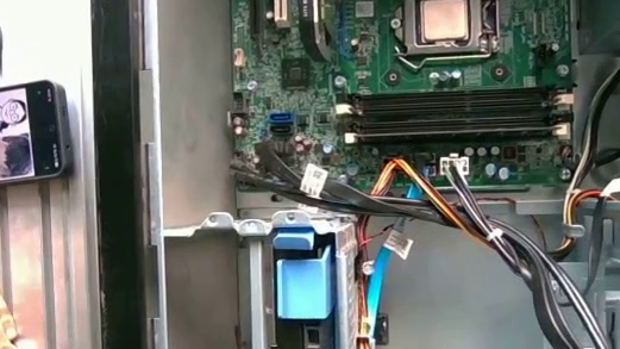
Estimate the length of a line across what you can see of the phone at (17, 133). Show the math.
True size: about 7.8 cm
Endpoints: (12, 86), (22, 181)
Size in the image = sqrt((22 - 12)^2 + (181 - 86)^2) = 96 px
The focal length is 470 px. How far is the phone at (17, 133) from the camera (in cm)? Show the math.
Distance = focal length * true size / size in the image = 470 * 7.8 / 96 = 38.2 cm
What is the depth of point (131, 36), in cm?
19.7
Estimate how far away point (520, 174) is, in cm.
33.2
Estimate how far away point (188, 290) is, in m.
0.281
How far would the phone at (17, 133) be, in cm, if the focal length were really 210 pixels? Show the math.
Distance = focal length * true size / size in the image = 210 * 7.8 / 96 = 17.1 cm
